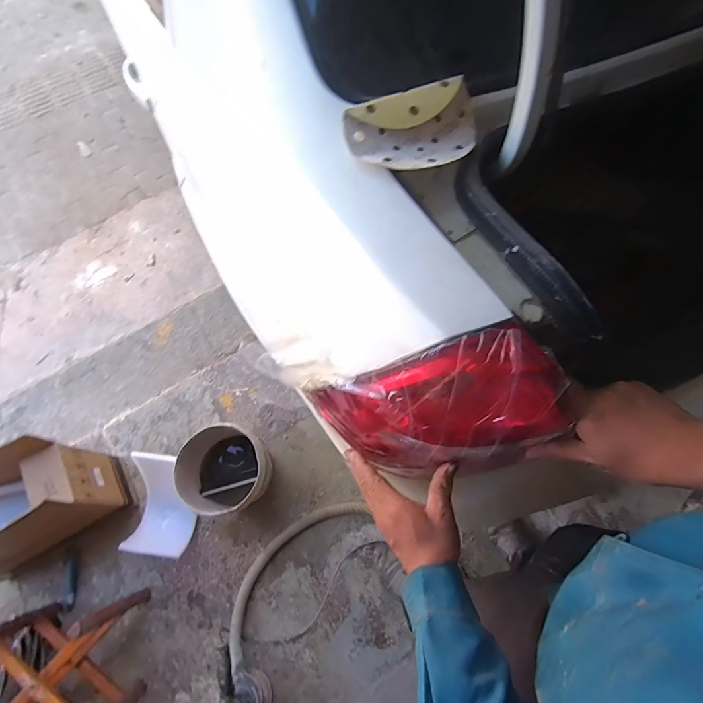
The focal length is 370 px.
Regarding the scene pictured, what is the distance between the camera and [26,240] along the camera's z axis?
74.69 inches

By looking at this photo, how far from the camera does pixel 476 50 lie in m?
0.38

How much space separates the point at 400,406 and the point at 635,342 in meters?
0.67

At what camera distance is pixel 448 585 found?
0.40 meters

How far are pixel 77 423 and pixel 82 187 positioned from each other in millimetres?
1519

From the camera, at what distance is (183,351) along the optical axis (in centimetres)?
150.8

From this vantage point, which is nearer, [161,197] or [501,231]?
[501,231]

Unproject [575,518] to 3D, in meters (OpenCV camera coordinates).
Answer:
(0.743, 0.555, 1.231)

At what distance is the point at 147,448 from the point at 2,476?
1.325ft

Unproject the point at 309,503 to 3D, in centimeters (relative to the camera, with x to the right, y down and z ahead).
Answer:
(-14.6, 52.6, 129.0)

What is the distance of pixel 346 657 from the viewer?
115.1 centimetres

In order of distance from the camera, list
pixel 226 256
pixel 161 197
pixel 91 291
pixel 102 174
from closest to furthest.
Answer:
pixel 226 256 < pixel 91 291 < pixel 161 197 < pixel 102 174

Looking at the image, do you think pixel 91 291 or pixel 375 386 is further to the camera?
pixel 91 291

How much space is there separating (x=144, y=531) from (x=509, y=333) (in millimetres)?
1299

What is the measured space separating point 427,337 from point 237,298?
0.65 metres

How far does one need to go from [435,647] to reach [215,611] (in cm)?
111.4

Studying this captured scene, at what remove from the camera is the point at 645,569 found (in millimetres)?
291

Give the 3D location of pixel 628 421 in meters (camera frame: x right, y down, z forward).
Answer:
(0.259, 0.065, 0.347)

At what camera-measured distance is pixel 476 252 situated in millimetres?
387

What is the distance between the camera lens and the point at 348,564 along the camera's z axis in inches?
48.57

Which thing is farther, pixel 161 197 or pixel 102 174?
pixel 102 174

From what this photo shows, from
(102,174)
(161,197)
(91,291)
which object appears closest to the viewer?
(91,291)

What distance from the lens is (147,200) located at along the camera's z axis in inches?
78.24
